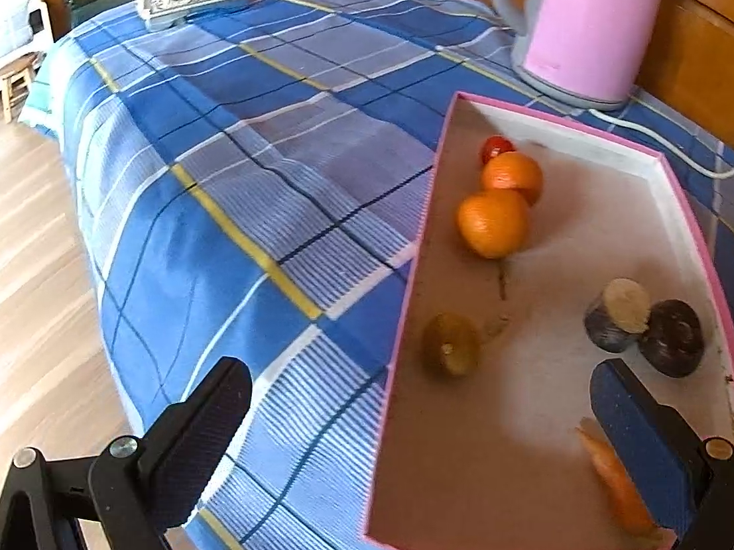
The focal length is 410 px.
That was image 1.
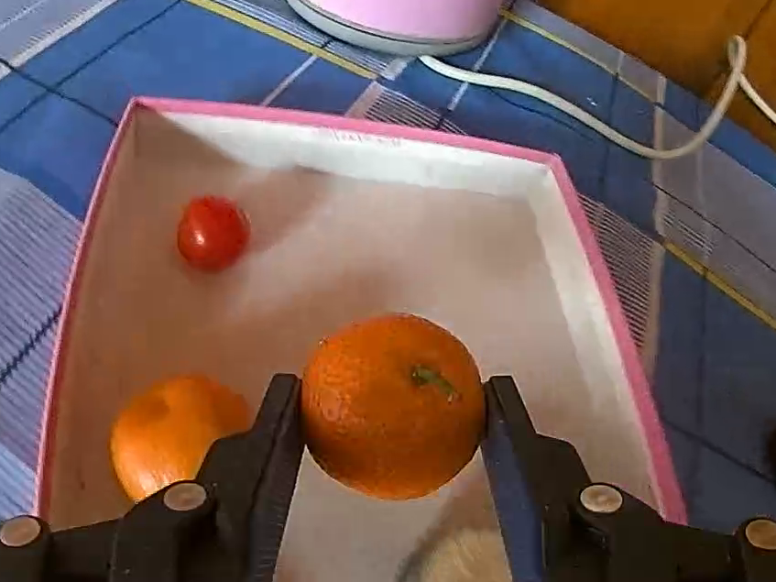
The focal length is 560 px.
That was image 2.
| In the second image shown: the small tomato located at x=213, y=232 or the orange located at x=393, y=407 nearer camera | the orange |
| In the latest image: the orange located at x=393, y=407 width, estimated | 1.4 inches |
